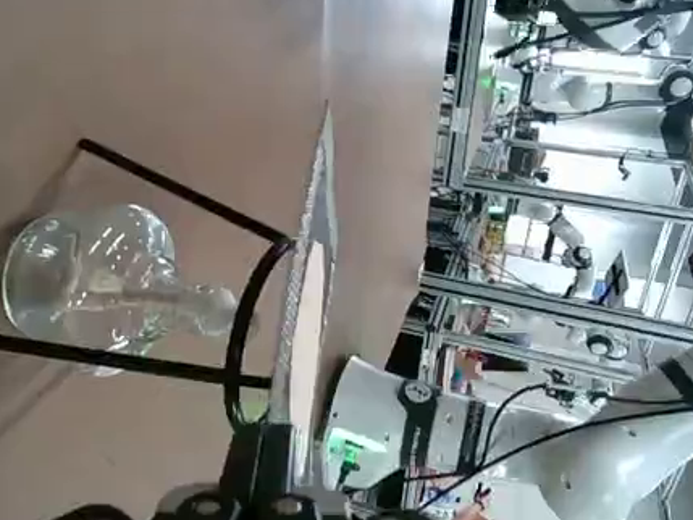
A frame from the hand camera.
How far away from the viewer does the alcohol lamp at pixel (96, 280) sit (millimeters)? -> Maybe 261 millimeters.
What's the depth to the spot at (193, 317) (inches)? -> I'd estimate 10 inches.
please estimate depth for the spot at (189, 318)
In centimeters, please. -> It's about 26 centimeters away.
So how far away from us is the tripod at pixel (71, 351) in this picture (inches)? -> I'd estimate 9 inches.
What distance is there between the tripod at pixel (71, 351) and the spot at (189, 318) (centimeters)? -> Close to 5 centimeters.
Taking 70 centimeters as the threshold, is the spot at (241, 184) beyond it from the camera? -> no
